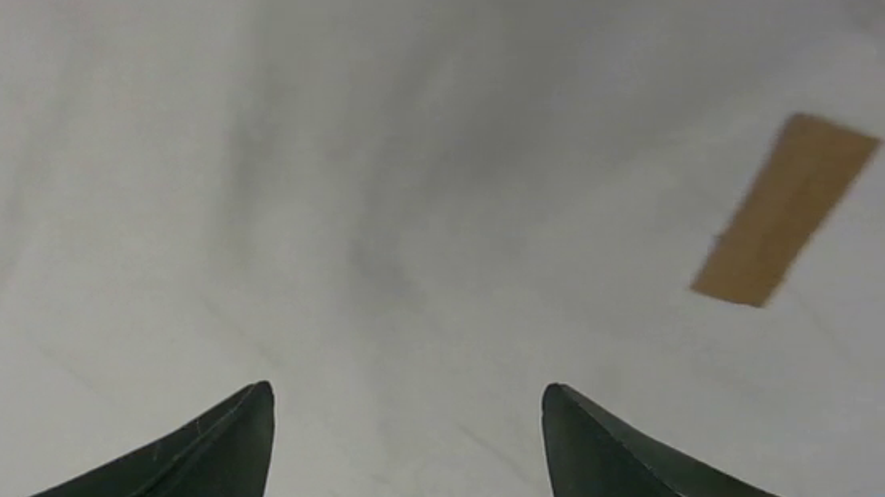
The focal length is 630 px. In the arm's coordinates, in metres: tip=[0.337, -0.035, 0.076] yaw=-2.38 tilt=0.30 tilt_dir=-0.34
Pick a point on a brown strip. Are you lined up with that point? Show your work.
Brown strip: at (818, 159)
Going straight down, the gripper lands at: (437, 267)
Gap right in the picture ≈ 0.101 m
Gap up in the picture ≈ 0.042 m
Picture right, in the arm's axes = (cos(yaw), sin(yaw)) = (cos(-2.38), sin(-2.38)) = (-0.724, -0.690)
Picture up, in the arm's axes = (-sin(yaw), cos(yaw)) = (0.690, -0.724)
Move = gap right * picture right + gap up * picture up = 0.101 * (-0.724, -0.690) + 0.042 * (0.690, -0.724) = (-0.044, -0.100) m
Goal = tip + move = (0.337, -0.035) + (-0.044, -0.100) = (0.293, -0.135) m
Length of the move = sqrt((-0.044)^2 + (-0.100)^2) = 0.109 m
Lined up (within 0.02 m)? 0.109 >= 0.02, so no
